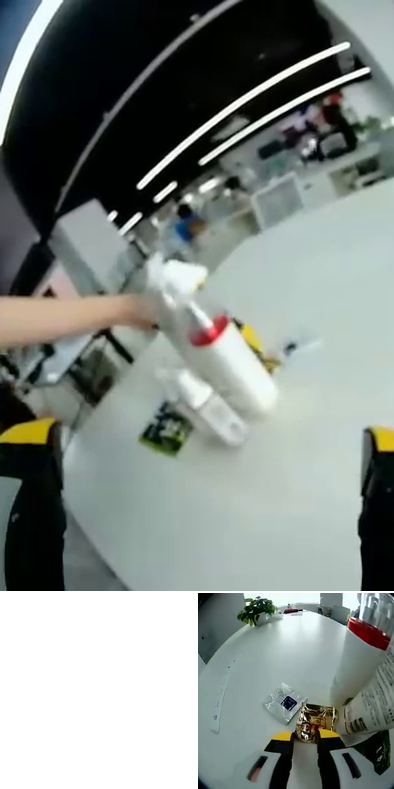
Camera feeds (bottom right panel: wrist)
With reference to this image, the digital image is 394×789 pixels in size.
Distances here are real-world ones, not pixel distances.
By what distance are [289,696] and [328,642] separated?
235mm

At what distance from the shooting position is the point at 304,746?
0.360 ft

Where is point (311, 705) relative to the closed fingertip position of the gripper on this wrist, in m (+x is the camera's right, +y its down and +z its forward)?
(0.019, -0.026, 0.012)

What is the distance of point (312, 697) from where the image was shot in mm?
151

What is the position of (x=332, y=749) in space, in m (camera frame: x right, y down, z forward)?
(0.031, 0.052, 0.059)

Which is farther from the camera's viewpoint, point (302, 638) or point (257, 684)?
point (302, 638)

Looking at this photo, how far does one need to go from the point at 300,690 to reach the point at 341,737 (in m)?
0.112

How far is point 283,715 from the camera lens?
138mm

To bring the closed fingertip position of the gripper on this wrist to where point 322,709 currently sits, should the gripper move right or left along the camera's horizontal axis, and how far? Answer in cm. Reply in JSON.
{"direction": "right", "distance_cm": 3.7}

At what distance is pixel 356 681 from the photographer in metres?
0.066

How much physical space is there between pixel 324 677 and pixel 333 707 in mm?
70

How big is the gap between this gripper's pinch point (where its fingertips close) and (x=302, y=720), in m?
0.007

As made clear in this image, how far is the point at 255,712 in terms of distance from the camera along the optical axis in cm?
14.9

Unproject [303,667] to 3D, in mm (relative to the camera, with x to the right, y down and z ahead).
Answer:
(16, -54, 192)

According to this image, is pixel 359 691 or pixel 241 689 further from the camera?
pixel 241 689

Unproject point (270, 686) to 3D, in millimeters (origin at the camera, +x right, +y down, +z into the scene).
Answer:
(-55, -11, 176)

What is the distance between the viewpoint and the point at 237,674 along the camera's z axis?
21.8 cm

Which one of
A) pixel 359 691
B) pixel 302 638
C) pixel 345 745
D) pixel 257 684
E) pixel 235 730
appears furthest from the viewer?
pixel 302 638

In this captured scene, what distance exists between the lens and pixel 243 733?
0.421ft

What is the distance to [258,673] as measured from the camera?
7.94 inches

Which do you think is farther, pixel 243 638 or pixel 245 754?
pixel 243 638

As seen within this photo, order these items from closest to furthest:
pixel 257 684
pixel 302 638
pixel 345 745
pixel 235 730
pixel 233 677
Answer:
1. pixel 345 745
2. pixel 235 730
3. pixel 257 684
4. pixel 233 677
5. pixel 302 638

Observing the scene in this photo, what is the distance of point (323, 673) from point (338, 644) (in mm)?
160

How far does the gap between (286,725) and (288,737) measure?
0.040 m

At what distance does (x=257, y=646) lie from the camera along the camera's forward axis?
0.967 ft

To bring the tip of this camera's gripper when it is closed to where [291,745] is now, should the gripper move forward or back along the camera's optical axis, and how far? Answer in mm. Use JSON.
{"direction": "back", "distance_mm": 46}

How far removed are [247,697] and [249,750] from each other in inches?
4.35
